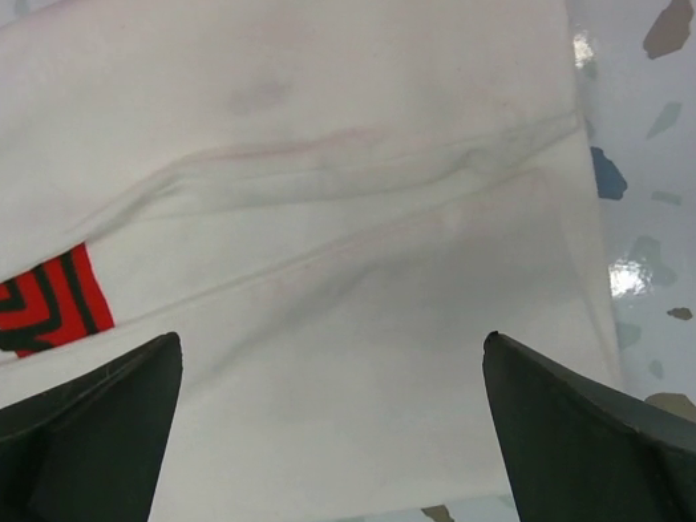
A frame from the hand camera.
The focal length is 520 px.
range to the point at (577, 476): 9.2 centimeters
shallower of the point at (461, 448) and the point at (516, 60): the point at (516, 60)
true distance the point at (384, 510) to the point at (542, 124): 18.4 centimeters
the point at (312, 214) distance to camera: 22.1 centimeters
